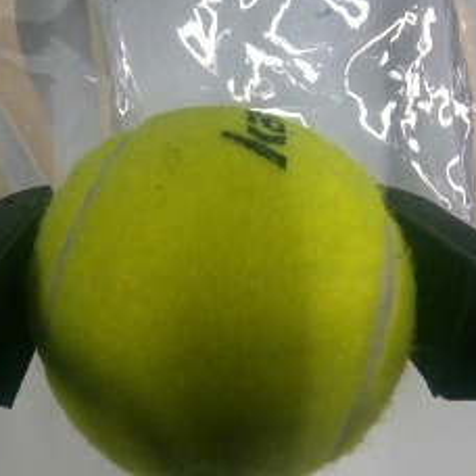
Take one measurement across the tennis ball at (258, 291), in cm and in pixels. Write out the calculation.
Real size ≈ 6.2 cm
Edge pixels: (36, 291), (412, 291)
Size in the image = 412 - 36 = 376 px
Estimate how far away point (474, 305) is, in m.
0.072
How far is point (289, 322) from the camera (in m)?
0.063
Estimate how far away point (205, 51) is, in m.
0.311
